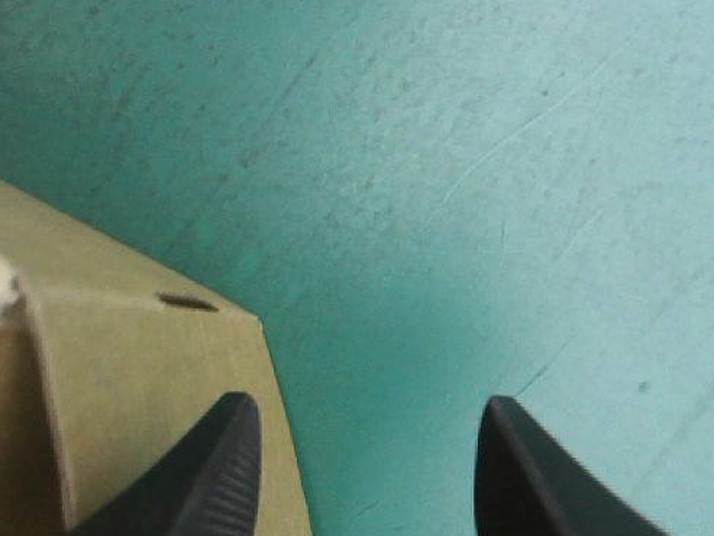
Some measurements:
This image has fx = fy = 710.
distance the point at (x=209, y=504) and the point at (x=51, y=73)
(A) 60.8 cm
(B) 23.8 cm
(C) 38.1 cm
B
Can you tell me whether the point at (x=627, y=533) or the point at (x=268, y=284) is closer to the camera?
(A) the point at (x=268, y=284)
(B) the point at (x=627, y=533)
B
Tell me by how much the point at (x=51, y=73) is farther from the camera than the point at (x=209, y=504).
(A) 18.9 cm
(B) 26.6 cm
A
Guess how far the point at (x=281, y=34) is from the lens.
(A) 27.1 cm
(B) 12.8 cm
A
the depth at the point at (x=624, y=44)?
(A) 12.9 cm
(B) 18.3 cm
(C) 9.0 cm
(D) 26.1 cm
D
What is the distance between the camera and the point at (x=454, y=231)?
(A) 26.8 cm
(B) 46.7 cm
A
